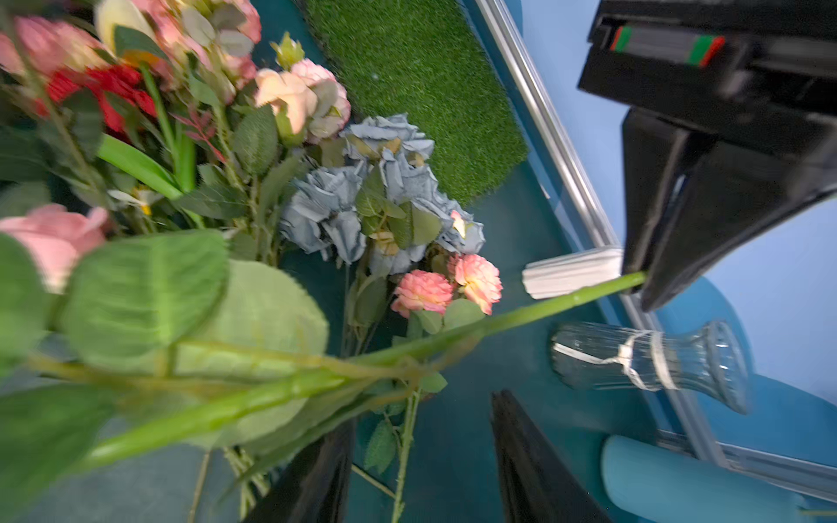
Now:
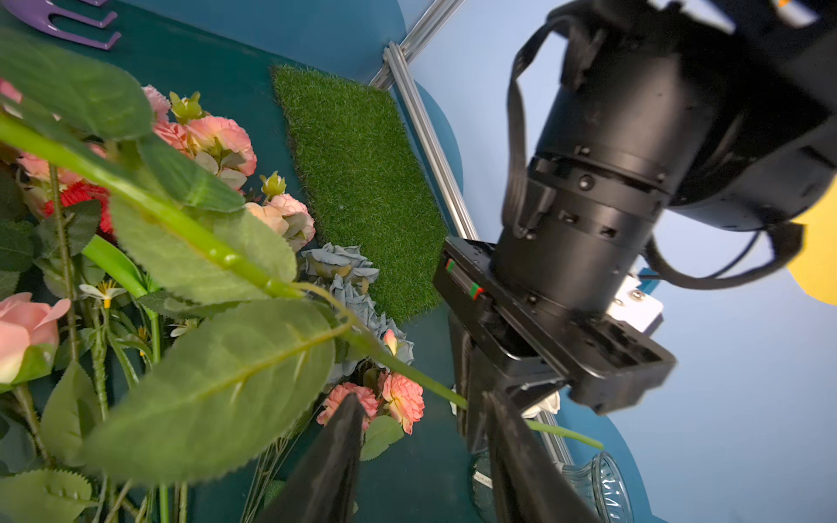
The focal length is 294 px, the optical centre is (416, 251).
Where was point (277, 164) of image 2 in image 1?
[287, 25]
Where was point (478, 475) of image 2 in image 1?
[558, 346]
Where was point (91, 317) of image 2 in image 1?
[139, 226]
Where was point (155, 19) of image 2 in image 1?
out of view
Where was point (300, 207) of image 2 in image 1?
[326, 73]
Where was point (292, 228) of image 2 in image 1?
[322, 102]
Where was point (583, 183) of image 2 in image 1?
out of view
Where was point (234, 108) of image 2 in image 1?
out of view
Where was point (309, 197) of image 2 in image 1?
[335, 68]
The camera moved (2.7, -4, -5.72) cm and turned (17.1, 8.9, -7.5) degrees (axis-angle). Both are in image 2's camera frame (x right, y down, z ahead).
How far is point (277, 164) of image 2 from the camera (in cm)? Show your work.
Same point in image 1: (287, 25)
Lens distortion: small, but non-square pixels can throw off triangulation
Depth ≈ 47.5 cm
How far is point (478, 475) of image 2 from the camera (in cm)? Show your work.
Same point in image 1: (558, 346)
Lens distortion: small, but non-square pixels can throw off triangulation
Depth ≈ 50.7 cm
